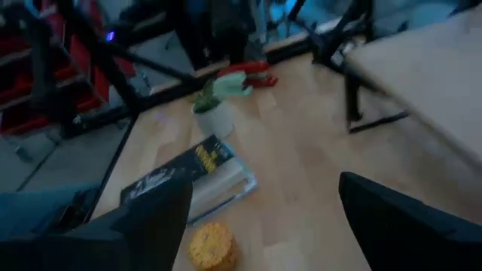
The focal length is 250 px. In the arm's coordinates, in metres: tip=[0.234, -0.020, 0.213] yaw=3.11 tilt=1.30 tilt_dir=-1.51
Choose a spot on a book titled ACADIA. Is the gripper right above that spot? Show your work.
Book titled ACADIA: pixel (209, 165)
Going straight down, the gripper lands: below the image
Error right in the image ≈ -0.120 m
Error up in the image ≈ 0.208 m
Image right, in the arm's axes = (cos(yaw), sin(yaw)) = (cos(3.11), sin(3.11)) = (-1.000, 0.032)
Image up, in the arm's axes = (-sin(yaw), cos(yaw)) = (-0.032, -1.000)
Move = error right × image right + error up × image up = -0.120 × (-1.000, 0.032) + 0.208 × (-0.032, -1.000) = (0.113, -0.212) m
Goal = tip + move = (0.234, -0.020) + (0.113, -0.212) = (0.347, -0.232) m
Length of the move = √(0.113² + (-0.212)²) = 0.240 m
Lined up (within 0.02 m)? 0.240 ≥ 0.02, so no
